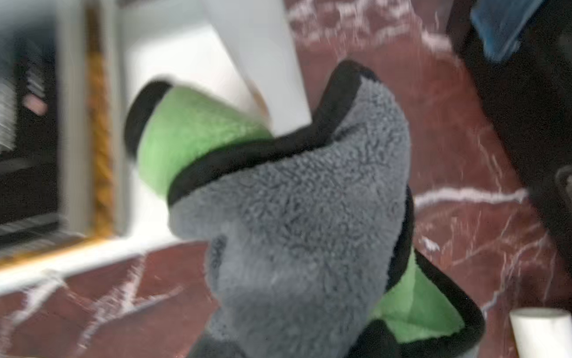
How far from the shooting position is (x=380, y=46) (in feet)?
0.976

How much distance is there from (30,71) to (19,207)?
64 mm

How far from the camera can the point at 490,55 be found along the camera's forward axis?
0.651ft

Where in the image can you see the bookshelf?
(230, 10)

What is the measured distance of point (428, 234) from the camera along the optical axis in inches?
9.47

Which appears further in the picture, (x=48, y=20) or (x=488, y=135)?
(x=488, y=135)

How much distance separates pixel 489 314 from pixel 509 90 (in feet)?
0.523

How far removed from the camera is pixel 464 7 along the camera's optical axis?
231mm

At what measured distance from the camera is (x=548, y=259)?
21.6 cm

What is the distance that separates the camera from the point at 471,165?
0.247m

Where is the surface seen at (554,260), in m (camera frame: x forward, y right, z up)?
(0.215, 0.210, -0.060)

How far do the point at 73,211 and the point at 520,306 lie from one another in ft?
0.949

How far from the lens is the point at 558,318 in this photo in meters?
0.178

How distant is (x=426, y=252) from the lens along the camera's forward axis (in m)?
0.237

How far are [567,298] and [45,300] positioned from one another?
43.2 cm

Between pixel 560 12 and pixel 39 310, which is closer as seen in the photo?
pixel 560 12

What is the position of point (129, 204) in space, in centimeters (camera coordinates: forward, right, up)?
(15.8, -7.7, -1.1)
